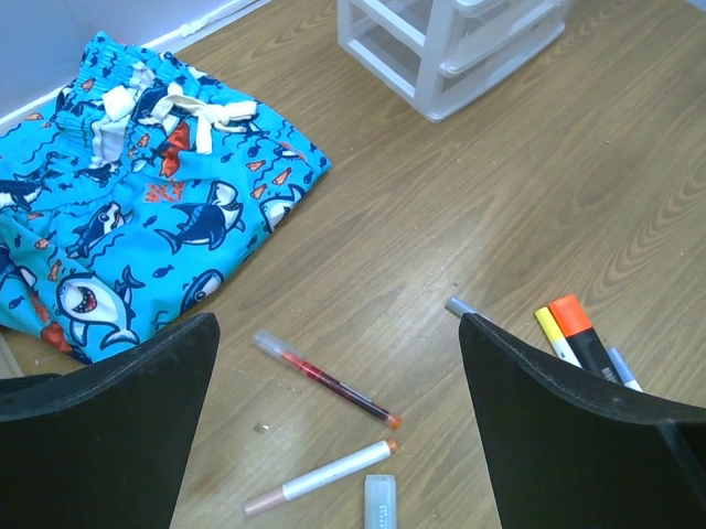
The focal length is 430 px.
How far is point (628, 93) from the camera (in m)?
0.501
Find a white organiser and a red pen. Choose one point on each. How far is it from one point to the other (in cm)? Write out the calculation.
White organiser: at (439, 52), depth ~ 40.1 cm
Red pen: at (268, 342), depth ~ 36.9 cm
Difference across the image ~ 30.6 cm
Depth difference = 40.1 - 36.9 = 3.2 cm
Total distance = sqrt(difference across the image**2 + depth difference**2) = sqrt(30.6**2 + 3.2**2) = 30.8 cm
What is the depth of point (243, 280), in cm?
39.7
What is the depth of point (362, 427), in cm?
35.1
